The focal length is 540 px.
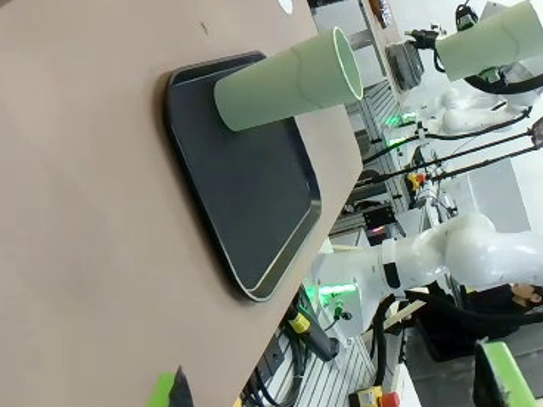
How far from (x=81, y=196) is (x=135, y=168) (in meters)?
0.079

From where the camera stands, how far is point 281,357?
2.851 feet

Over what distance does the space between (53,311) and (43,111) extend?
0.137 m

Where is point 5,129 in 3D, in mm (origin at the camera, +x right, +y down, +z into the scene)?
(-172, -45, 314)

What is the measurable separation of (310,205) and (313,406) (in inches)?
15.40

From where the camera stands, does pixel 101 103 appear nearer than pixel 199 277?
Yes

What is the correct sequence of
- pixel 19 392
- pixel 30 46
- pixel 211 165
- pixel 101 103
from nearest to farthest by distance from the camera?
pixel 19 392 → pixel 30 46 → pixel 101 103 → pixel 211 165

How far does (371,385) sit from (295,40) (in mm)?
786

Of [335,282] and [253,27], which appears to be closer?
[253,27]

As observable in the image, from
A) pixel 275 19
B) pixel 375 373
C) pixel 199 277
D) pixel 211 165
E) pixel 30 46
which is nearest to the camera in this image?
pixel 30 46

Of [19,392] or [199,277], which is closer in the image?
[19,392]

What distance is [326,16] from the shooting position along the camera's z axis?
303.8cm

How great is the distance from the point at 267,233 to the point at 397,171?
1.865 metres

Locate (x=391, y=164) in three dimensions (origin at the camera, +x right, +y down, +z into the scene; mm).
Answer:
(569, -184, 2488)

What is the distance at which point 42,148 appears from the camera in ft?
1.126

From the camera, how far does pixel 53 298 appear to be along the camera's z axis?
0.320m

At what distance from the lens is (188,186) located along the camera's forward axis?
20.33 inches

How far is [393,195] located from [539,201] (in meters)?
1.446

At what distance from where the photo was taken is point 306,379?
94.5cm

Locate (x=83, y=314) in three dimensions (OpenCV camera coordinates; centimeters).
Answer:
(-12.7, 7.5, 34.1)

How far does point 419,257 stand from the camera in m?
1.036

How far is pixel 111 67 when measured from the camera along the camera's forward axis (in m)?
0.441

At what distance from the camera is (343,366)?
109.5 centimetres
